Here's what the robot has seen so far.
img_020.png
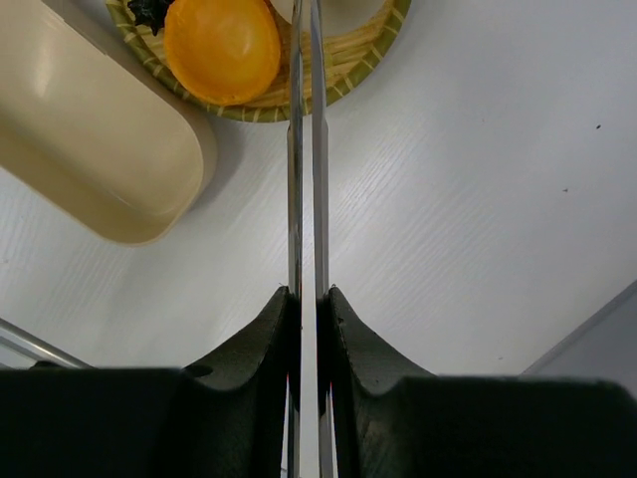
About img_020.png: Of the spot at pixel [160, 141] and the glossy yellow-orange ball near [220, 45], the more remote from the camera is the spot at pixel [160, 141].
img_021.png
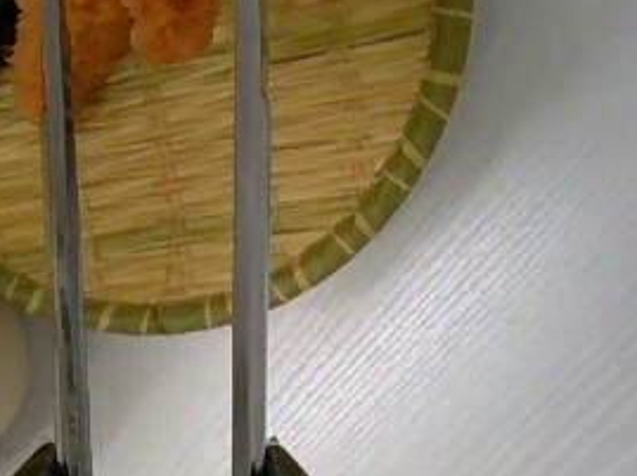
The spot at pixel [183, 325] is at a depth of twenty-six centimetres.
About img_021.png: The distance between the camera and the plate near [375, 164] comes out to twenty-five centimetres.
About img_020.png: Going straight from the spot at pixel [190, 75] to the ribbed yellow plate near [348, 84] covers nine centimetres.
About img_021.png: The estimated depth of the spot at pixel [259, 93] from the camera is twenty-four centimetres.
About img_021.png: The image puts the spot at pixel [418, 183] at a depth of twenty-seven centimetres.
